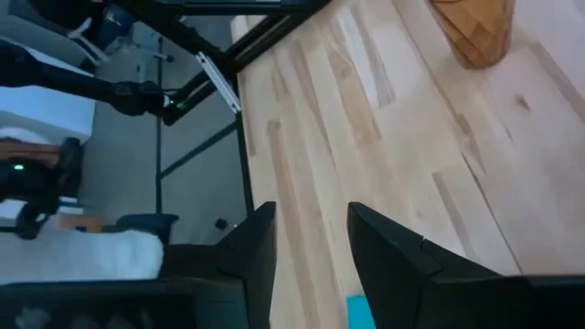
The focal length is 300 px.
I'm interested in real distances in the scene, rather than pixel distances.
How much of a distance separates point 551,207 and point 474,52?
7.74 inches

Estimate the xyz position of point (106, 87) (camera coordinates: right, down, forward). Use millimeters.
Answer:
(-423, -174, 678)

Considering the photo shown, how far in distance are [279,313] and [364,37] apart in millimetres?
497

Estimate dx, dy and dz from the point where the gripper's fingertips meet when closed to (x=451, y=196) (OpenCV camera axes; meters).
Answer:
(0.195, 0.025, 0.272)

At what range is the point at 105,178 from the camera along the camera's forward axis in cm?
308.0

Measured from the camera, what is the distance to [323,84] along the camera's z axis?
0.56 m

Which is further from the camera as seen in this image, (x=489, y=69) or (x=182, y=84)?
(x=182, y=84)

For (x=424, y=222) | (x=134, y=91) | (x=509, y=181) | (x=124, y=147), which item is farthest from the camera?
(x=124, y=147)

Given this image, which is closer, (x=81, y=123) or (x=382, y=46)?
(x=382, y=46)

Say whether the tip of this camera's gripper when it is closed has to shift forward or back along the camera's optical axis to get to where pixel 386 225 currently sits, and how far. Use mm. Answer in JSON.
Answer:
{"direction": "back", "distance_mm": 23}

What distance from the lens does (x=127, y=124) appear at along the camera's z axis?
3.11 m

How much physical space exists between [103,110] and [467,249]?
422.3cm

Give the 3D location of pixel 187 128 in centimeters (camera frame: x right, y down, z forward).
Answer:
(-82.5, -27.8, 238.3)

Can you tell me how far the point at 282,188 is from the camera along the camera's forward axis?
551mm

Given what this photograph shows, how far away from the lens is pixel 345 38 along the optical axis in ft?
1.82

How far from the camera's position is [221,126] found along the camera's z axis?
6.949ft

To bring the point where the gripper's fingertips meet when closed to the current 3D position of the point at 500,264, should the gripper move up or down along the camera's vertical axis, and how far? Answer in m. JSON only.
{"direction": "down", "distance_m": 0.096}

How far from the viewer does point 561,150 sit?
1.071 ft

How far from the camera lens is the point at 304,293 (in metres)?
0.47

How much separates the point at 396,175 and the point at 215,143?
181.8 centimetres

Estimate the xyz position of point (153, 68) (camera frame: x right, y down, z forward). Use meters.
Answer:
(-1.406, -0.970, 3.026)

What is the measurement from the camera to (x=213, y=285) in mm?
37

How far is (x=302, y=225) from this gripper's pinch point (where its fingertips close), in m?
0.40

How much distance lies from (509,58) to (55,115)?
414.0 centimetres

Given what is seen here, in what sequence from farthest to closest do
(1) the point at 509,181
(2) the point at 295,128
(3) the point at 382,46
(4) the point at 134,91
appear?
(4) the point at 134,91, (2) the point at 295,128, (3) the point at 382,46, (1) the point at 509,181

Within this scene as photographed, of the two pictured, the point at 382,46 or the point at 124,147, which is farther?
the point at 124,147

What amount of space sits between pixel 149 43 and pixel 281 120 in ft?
10.15
